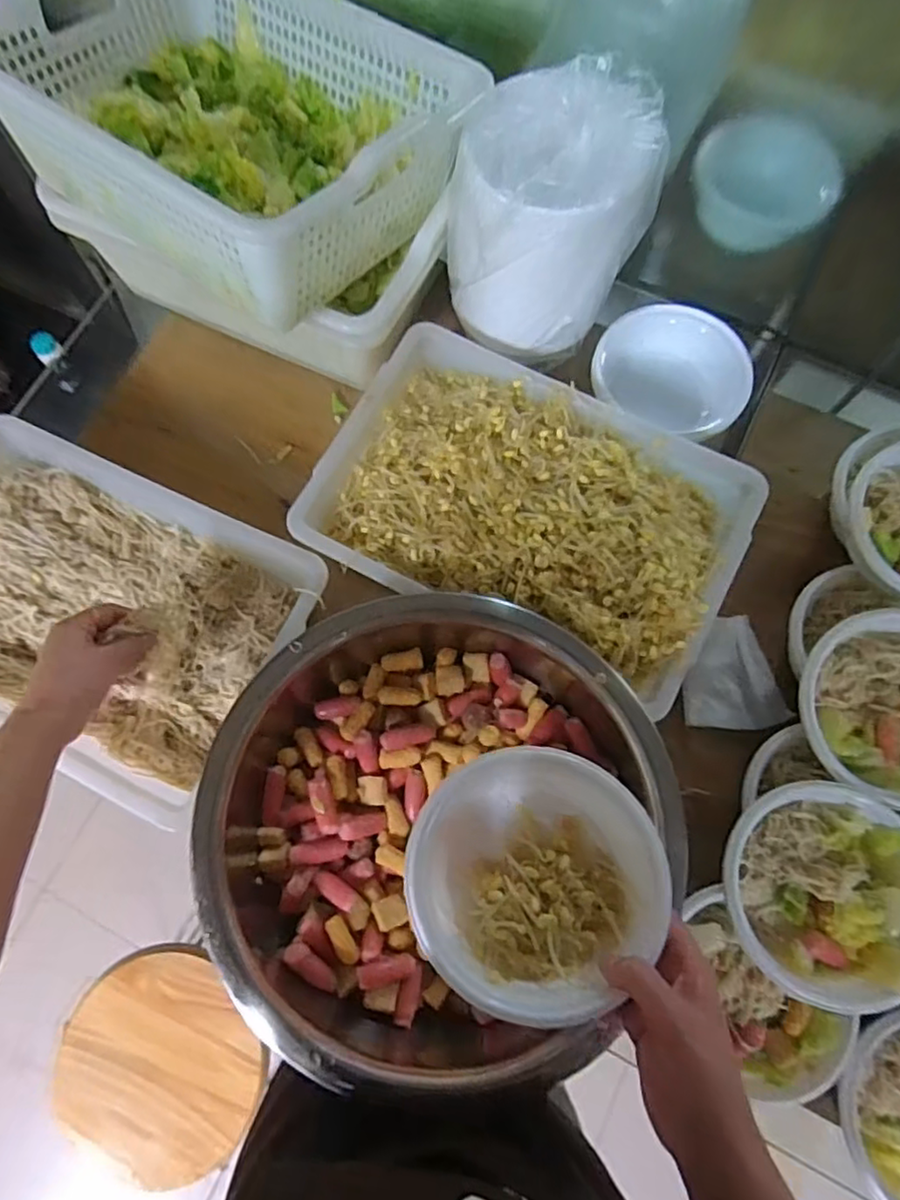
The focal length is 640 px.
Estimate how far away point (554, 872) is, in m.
0.407
